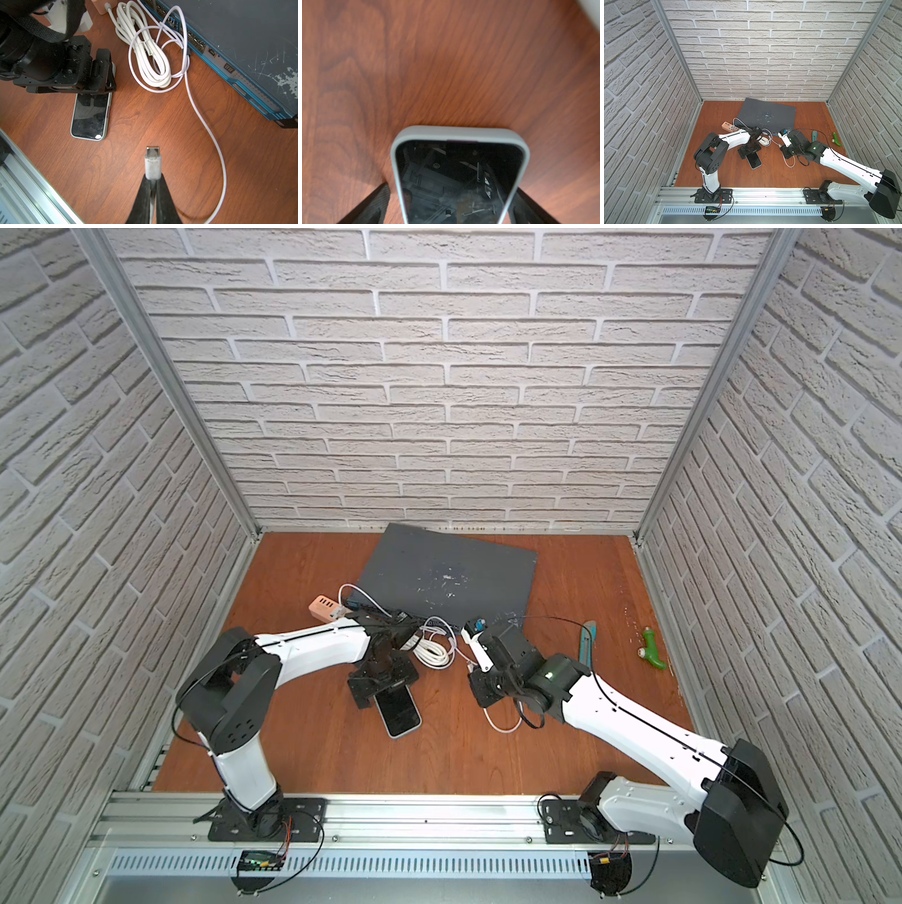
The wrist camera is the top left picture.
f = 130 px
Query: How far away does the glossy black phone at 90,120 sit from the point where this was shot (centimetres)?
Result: 25.3cm
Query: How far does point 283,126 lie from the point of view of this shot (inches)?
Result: 7.1in
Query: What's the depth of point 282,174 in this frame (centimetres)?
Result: 17.7cm
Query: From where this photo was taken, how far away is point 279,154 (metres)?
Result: 0.181m
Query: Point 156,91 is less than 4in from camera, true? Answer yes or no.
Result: no
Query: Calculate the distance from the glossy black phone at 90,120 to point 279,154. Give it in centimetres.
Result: 32.7cm
